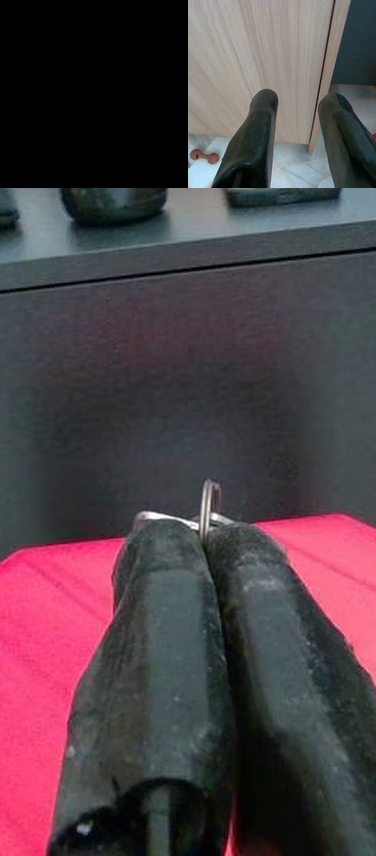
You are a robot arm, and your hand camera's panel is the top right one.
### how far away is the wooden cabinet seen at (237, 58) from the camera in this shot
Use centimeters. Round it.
26 cm or so.

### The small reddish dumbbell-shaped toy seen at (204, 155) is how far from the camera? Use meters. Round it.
It's 0.62 m away.

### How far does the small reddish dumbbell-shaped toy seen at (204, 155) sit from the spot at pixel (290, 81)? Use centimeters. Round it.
They're about 52 cm apart.

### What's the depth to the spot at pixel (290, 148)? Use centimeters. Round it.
63 cm from the camera.

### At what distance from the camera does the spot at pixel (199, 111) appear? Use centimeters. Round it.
Somewhere near 43 cm.

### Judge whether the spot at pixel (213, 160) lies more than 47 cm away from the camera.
Yes.

